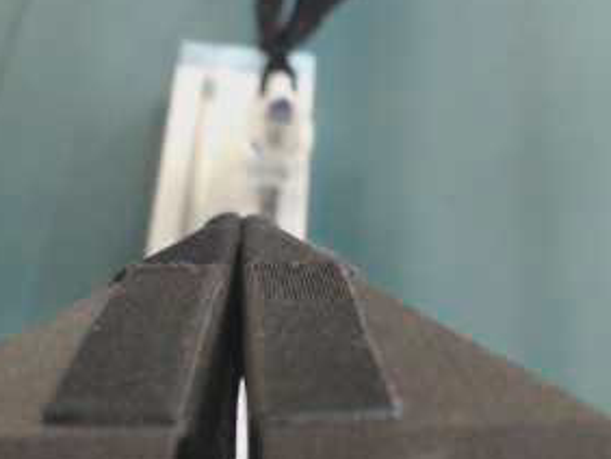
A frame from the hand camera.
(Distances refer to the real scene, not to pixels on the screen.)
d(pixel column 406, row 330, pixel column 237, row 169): 47.5 centimetres.
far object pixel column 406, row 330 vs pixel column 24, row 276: Pixel column 24, row 276.
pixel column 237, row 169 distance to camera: 58.1 centimetres.
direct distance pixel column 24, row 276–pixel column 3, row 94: 10.9 centimetres.
